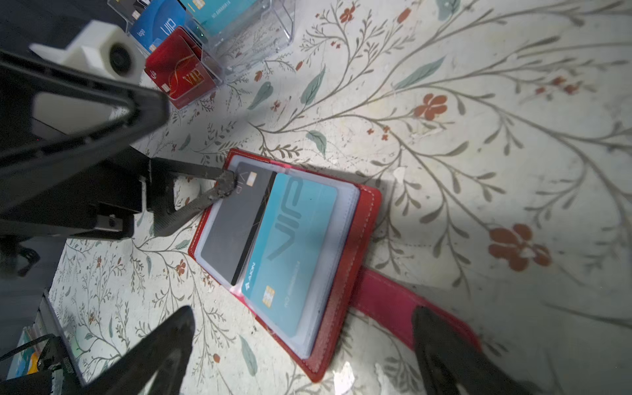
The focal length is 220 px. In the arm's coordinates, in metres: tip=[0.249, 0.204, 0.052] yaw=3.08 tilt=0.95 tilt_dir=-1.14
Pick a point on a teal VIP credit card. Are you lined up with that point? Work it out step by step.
Teal VIP credit card: at (288, 244)
Going straight down, the gripper lands at: (332, 310)
Error right in the image ≈ -0.029 m
Error up in the image ≈ 0.033 m
Image right, in the arm's axes = (cos(yaw), sin(yaw)) = (cos(3.08), sin(3.08)) = (-0.998, 0.062)
Image up, in the arm's axes = (-sin(yaw), cos(yaw)) = (-0.062, -0.998)
Move = error right * image right + error up * image up = -0.029 * (-0.998, 0.062) + 0.033 * (-0.062, -0.998) = (0.027, -0.035) m
Target = tip + move = (0.249, 0.204) + (0.027, -0.035) = (0.276, 0.169) m
Distance to move = sqrt(0.027^2 + (-0.035)^2) = 0.044 m
Lined up (within 0.02 m)? 0.044 >= 0.02, so no
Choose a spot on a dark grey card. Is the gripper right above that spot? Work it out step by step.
Dark grey card: at (240, 213)
Going straight down, the gripper lands at: (332, 310)
Error right in the image ≈ -0.080 m
Error up in the image ≈ 0.061 m
Image right, in the arm's axes = (cos(yaw), sin(yaw)) = (cos(3.08), sin(3.08)) = (-0.998, 0.062)
Image up, in the arm's axes = (-sin(yaw), cos(yaw)) = (-0.062, -0.998)
Move = error right * image right + error up * image up = -0.080 * (-0.998, 0.062) + 0.061 * (-0.062, -0.998) = (0.076, -0.066) m
Target = tip + move = (0.249, 0.204) + (0.076, -0.066) = (0.325, 0.138) m
Distance to move = sqrt(0.076^2 + (-0.066)^2) = 0.101 m
Lined up (within 0.02 m)? 0.101 >= 0.02, so no
